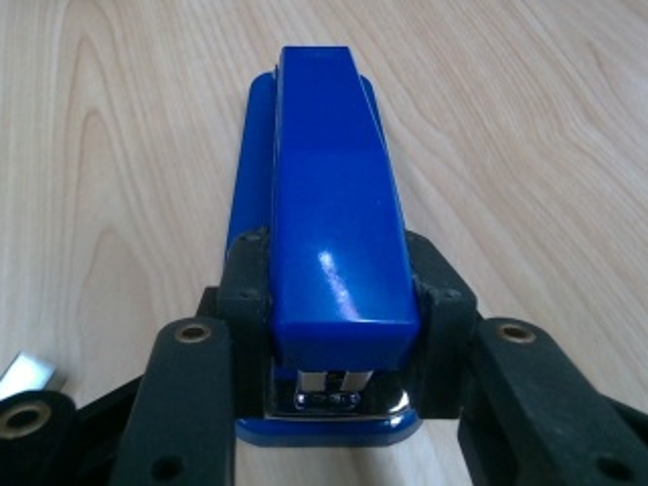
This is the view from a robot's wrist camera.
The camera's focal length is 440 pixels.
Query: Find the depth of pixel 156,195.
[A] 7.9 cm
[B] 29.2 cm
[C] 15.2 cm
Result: C
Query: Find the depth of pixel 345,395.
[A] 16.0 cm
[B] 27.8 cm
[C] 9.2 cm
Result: C
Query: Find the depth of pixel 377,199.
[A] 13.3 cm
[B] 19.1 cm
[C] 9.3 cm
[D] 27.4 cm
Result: C
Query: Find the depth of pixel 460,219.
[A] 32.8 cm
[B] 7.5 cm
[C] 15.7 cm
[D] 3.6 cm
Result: C
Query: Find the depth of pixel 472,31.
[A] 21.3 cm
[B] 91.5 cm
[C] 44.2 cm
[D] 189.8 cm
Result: A
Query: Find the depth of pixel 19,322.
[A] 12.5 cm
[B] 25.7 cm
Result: A
